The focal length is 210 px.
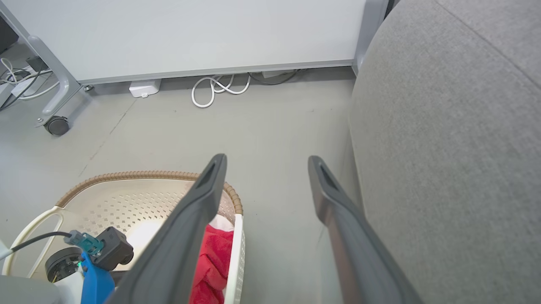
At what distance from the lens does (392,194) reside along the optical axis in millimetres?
203

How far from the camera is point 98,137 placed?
2.015ft

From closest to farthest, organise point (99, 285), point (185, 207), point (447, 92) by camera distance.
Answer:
1. point (185, 207)
2. point (447, 92)
3. point (99, 285)

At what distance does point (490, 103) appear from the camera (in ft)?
0.391

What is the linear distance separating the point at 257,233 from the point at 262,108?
0.359 meters

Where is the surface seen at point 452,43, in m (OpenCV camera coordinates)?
(0.148, -0.087, 0.158)

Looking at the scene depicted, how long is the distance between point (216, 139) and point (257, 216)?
0.808 feet

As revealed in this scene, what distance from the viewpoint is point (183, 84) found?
2.412ft

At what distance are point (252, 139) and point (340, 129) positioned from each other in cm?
23.4

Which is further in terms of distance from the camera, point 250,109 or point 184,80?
point 184,80

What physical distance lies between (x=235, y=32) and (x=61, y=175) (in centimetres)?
60.8

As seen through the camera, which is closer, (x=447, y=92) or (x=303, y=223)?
(x=447, y=92)

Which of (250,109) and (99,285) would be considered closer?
(99,285)

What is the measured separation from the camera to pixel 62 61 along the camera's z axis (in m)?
0.629

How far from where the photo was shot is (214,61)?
2.006ft

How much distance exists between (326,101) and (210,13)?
1.272ft

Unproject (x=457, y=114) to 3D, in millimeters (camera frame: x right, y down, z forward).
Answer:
(131, -26, 138)

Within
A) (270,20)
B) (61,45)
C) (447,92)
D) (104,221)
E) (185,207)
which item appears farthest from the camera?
(61,45)

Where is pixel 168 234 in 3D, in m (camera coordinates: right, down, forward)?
(-0.031, 0.026, 0.064)

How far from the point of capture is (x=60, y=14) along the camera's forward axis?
51.3 centimetres

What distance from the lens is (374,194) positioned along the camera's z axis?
9.76 inches

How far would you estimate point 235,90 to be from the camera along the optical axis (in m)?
0.679

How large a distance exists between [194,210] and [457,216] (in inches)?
6.06
